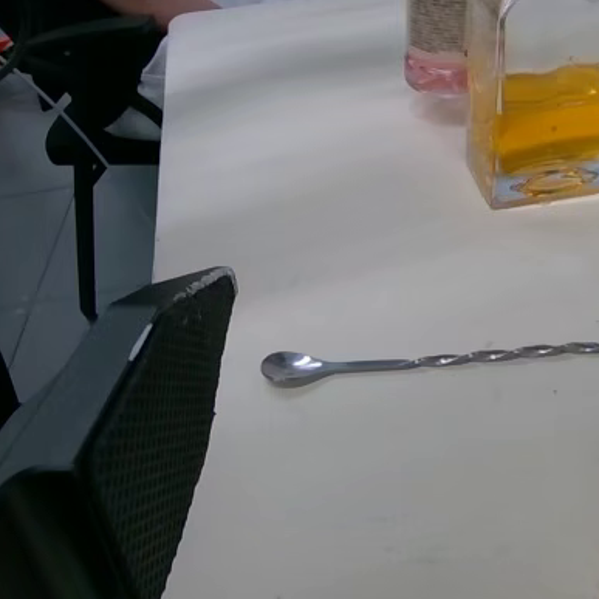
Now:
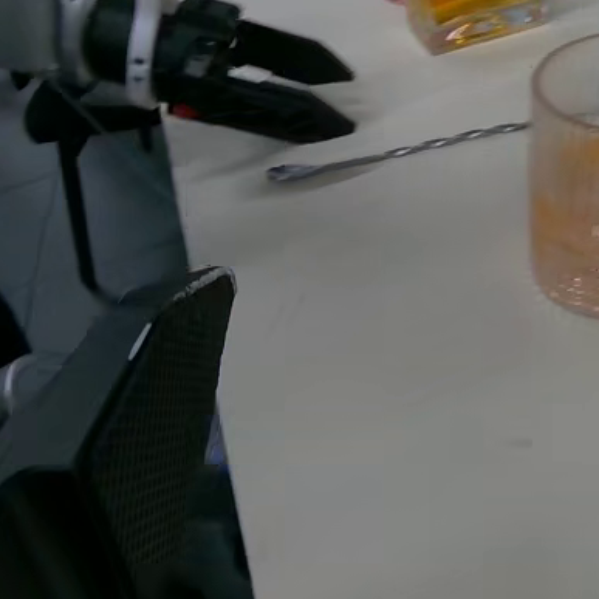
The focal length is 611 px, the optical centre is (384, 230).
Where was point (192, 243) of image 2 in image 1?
hidden
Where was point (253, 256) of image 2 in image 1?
[220, 499]
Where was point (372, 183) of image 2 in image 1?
[395, 402]
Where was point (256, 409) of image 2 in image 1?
out of view
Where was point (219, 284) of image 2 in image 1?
on the gripper
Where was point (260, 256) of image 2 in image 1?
[230, 501]
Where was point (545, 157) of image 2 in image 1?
out of view
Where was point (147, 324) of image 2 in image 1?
on the gripper
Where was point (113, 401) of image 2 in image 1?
on the gripper
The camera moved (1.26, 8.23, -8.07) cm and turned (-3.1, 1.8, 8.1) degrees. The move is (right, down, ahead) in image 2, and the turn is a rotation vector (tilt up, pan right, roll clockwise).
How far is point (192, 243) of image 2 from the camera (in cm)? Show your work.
In image 1: hidden, so can't triangulate
Depth by eye ≈ 32.0 cm
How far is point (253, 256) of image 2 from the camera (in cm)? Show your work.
In image 1: (220, 499)
Lens distortion: small
With the camera's turn undone = (220, 499) rotated by (3.1, -1.8, -8.1) degrees = (240, 484)
Shift in y = 484 - 256 = 228 px
Pixels from centre = 484 - 230 = 254 px
Depth = (focal length · move down - pixels from centre · move ahead) / shift = (611 · 8.23 - 254 · (-8.07)) / 228 = (5028.53 - (-2049.78)) / 228 = 7078.31 / 228 = 31.0 cm
